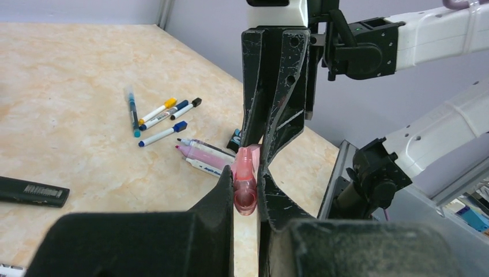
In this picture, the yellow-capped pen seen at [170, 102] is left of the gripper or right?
left

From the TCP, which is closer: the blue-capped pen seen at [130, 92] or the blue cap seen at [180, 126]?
blue cap

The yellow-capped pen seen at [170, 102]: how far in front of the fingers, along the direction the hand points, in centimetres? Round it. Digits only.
30

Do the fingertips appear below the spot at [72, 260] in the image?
no

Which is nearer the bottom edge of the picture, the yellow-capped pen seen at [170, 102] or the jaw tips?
the jaw tips

